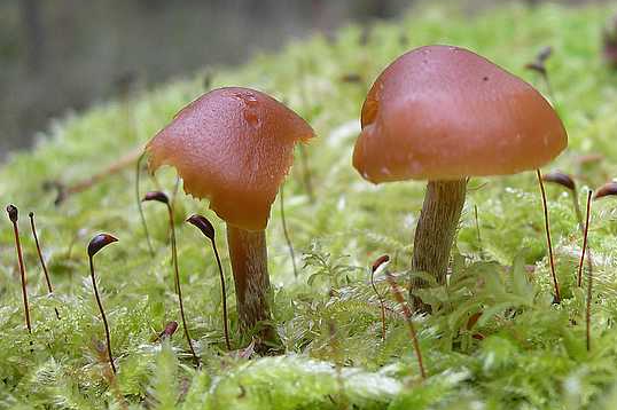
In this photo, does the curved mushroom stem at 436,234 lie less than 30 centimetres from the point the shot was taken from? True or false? True
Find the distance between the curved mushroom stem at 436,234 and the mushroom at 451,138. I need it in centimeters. ~2.7 centimetres
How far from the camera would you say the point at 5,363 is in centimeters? 15.2 centimetres from the camera.
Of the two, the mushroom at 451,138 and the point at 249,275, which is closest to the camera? Looks like the mushroom at 451,138.
